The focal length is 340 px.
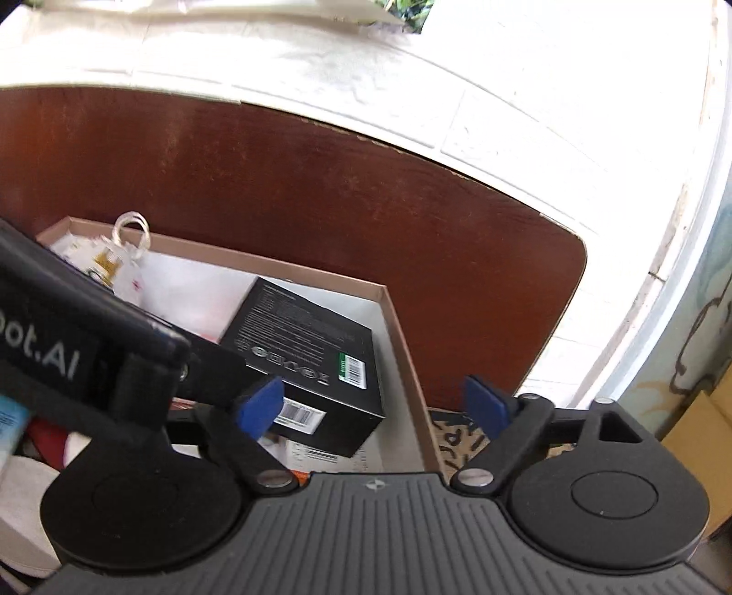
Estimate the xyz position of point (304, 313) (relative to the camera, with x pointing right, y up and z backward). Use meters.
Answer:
(-0.048, -0.010, -0.229)

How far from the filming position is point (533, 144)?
12.55 inches

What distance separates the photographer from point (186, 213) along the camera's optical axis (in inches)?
9.90

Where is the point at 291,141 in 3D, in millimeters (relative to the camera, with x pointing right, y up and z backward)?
(-67, 125, -246)

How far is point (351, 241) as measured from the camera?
29.0 cm

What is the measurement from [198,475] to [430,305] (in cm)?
29.2

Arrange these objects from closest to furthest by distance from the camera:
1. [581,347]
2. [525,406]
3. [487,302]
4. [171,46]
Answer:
[525,406] < [171,46] < [487,302] < [581,347]

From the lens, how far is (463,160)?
1.033 feet

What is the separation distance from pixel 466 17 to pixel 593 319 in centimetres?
45.6

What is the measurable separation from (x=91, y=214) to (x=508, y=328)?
446 millimetres

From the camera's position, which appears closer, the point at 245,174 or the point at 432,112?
the point at 245,174

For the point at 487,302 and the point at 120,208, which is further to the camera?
the point at 487,302

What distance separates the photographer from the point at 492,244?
0.315 m

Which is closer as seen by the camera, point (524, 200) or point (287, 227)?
point (287, 227)

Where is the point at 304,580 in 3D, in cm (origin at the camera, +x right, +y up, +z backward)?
(-1.0, -3.8, -3.4)

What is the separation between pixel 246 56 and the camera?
0.229 meters

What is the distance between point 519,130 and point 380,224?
7.40 inches

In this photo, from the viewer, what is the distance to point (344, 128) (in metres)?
0.251

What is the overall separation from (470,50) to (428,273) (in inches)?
9.07

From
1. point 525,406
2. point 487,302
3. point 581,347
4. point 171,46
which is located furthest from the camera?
point 581,347

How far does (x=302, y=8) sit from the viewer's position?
0.201 m

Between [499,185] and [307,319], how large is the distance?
0.247 m

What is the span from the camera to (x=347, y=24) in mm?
232
